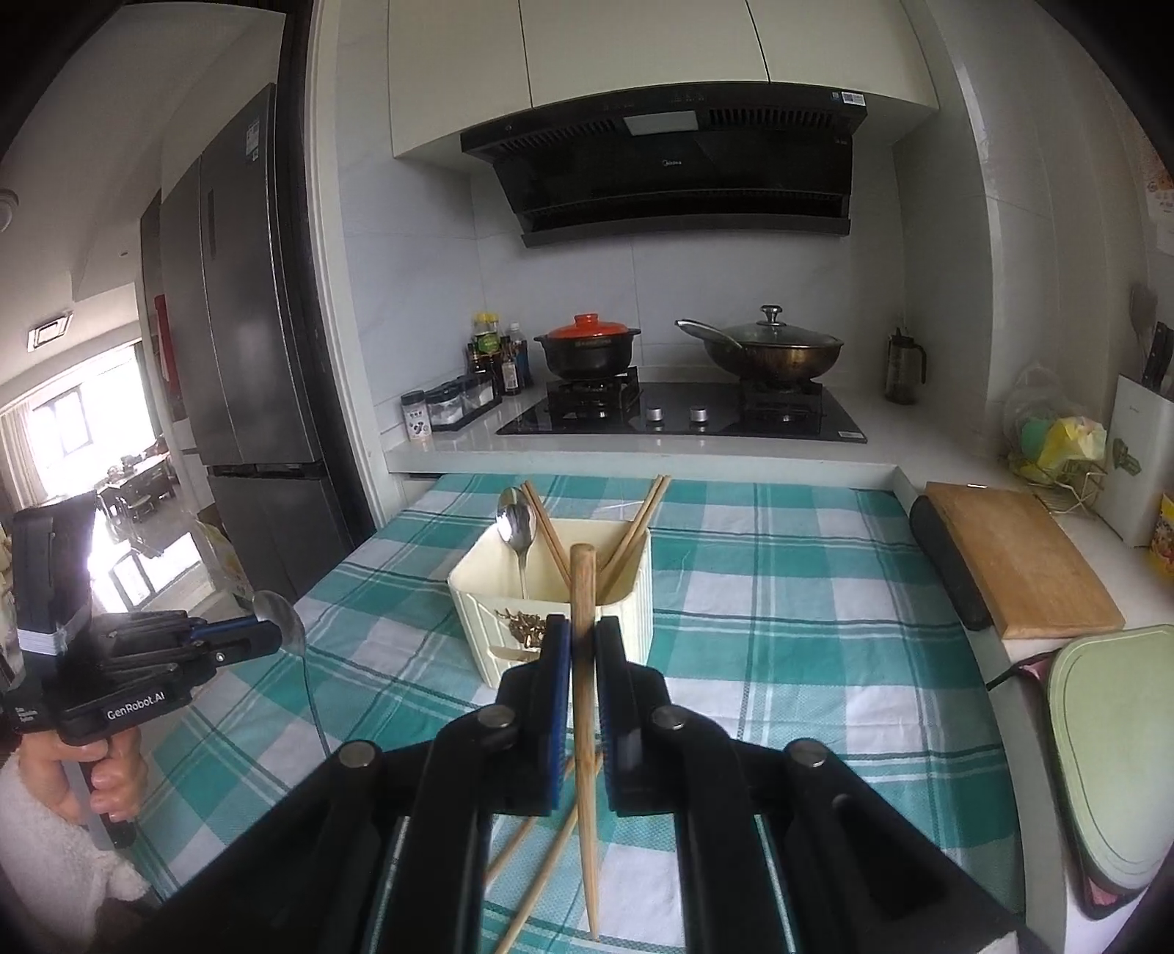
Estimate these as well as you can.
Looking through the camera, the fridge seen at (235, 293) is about 830 mm away.
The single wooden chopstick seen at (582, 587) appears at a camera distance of 133 mm.
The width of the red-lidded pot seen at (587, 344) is 211 mm.
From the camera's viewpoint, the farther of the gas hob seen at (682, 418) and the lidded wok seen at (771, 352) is the gas hob.
